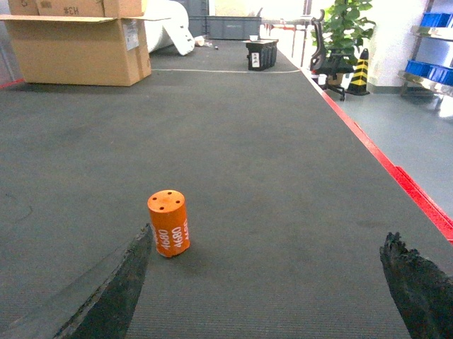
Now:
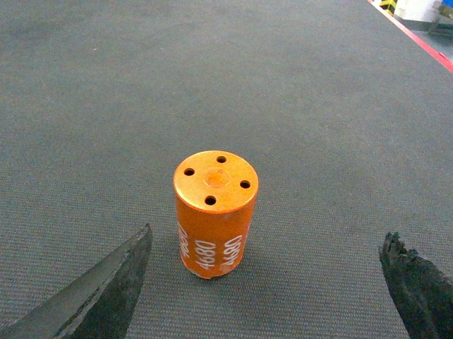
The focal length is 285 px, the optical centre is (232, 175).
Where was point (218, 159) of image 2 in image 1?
[168, 193]
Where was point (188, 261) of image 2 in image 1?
[158, 247]
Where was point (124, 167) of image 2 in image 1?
[128, 208]
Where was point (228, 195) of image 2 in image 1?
[170, 206]
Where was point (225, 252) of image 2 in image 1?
[173, 236]
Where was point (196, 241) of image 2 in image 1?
[159, 231]
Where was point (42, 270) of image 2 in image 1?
[86, 257]
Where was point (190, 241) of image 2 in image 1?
[156, 231]
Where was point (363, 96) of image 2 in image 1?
[285, 157]
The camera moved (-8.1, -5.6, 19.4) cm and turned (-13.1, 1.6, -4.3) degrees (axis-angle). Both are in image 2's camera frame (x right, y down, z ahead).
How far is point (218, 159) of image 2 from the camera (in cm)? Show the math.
In image 1: (168, 193)
Lens distortion: small
Corrected for the turn = (168, 193) rotated by (13.1, -1.6, 4.3) degrees = (160, 122)
Parallax in x = 160 - 218 = -58 px
Pixels from centre = 160 - 232 = -72 px
Depth = (focal length × move right - pixels from centre × move ahead) / parallax = (285 × (-8.1) - (-72) × 19.4) / (-58) = (-2308.5 - (-1396.8)) / (-58) = -911.7 / (-58) = 15.7 cm
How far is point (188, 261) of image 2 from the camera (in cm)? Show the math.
In image 1: (158, 247)
Lens distortion: small
Corrected for the turn = (158, 247) rotated by (13.1, -1.6, 4.3) degrees = (149, 175)
Parallax in y = 175 - 261 = -86 px
Pixels from centre = 175 - 175 = 0 px
Depth = (focal length × move down - pixels from centre × move ahead) / parallax = (285 × (-5.6) - 0 × 19.4) / (-86) = (-1596 - 0) / (-86) = -1596 / (-86) = 18.6 cm
